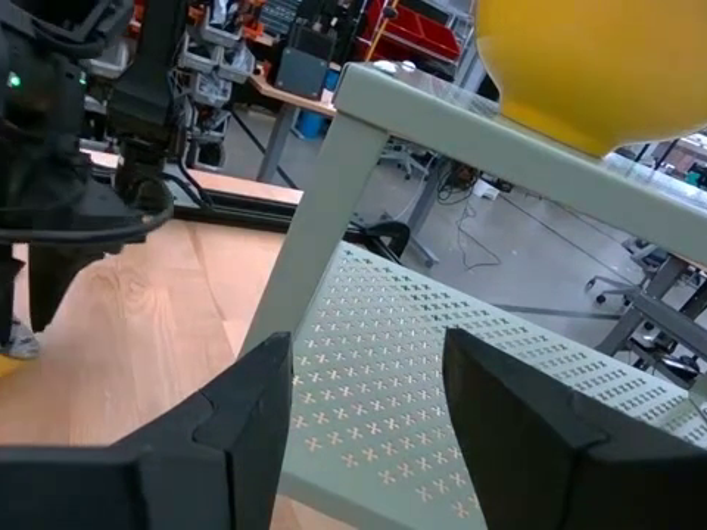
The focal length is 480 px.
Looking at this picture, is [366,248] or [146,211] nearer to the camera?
[146,211]

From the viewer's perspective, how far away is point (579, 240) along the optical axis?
4369 millimetres

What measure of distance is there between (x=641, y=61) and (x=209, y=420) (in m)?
0.180

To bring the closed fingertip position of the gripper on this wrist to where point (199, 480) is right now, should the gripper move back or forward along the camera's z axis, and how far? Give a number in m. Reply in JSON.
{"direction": "back", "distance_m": 0.062}

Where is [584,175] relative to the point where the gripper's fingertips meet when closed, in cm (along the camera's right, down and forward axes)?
(5.9, -4.3, 2.1)

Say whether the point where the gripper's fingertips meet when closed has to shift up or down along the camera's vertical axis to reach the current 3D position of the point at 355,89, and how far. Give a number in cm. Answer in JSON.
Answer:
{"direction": "up", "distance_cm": 6.5}

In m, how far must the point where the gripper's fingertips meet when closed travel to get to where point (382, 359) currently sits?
0.149

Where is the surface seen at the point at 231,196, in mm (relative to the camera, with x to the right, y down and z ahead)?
(-179, -100, 683)

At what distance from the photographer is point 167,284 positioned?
0.485 meters

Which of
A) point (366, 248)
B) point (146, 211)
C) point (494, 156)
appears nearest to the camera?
point (494, 156)

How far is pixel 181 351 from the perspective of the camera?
1.353ft

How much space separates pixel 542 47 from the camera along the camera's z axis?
0.572ft

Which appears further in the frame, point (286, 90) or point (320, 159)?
point (286, 90)

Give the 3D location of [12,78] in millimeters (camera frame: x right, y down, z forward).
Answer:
(-191, -105, 250)

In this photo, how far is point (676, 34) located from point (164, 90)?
49.1 centimetres

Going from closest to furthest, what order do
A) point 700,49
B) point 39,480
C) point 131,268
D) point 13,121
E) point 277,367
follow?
point 39,480
point 277,367
point 700,49
point 13,121
point 131,268

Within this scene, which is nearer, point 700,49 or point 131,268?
point 700,49

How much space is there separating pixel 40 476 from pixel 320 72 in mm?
2421

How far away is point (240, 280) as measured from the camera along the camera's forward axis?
550 millimetres

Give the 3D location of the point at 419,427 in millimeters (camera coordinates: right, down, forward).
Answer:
(30, 75, 221)

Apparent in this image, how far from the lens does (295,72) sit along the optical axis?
2.211 metres

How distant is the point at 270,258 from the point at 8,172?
35.7 cm

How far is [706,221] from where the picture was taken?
0.436 ft

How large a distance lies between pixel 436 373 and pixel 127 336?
0.277m

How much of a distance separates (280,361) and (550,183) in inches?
3.51

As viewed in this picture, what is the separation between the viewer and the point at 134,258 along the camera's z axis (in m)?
0.501

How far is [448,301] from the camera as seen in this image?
0.353 m
